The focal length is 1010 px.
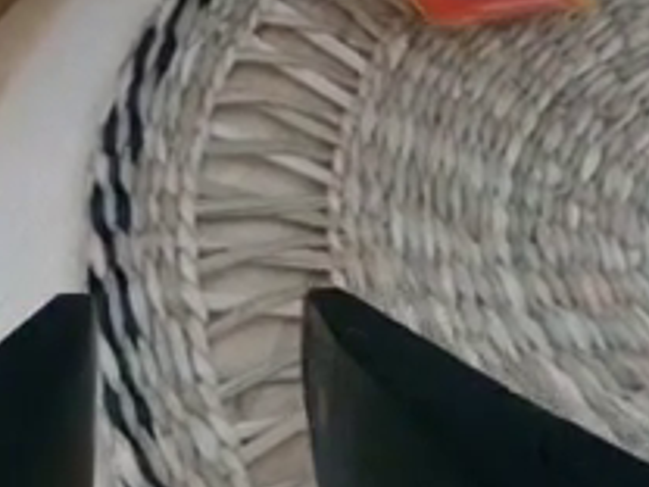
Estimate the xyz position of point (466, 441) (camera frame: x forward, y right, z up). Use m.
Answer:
(0.076, 0.009, -0.014)

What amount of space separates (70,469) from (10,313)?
17.3 cm

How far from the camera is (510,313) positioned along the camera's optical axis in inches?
10.91

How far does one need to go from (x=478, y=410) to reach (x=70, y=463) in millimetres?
33

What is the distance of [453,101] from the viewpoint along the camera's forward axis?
0.305 metres

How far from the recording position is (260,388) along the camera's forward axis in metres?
0.250

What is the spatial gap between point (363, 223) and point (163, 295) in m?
0.059

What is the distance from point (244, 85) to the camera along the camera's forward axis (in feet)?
0.951

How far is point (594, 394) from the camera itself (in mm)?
272

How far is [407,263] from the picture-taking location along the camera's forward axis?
0.908 feet

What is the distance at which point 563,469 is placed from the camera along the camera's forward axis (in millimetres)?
72

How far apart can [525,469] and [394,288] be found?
0.201 meters

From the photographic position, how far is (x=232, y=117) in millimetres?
284

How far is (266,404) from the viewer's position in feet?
0.815

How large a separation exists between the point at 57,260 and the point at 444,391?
189 mm

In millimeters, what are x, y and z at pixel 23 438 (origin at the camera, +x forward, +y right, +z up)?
(70, -21, -14)

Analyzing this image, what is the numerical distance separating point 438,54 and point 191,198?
0.092 meters

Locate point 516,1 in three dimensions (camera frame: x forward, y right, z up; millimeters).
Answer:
(319, 57, 74)
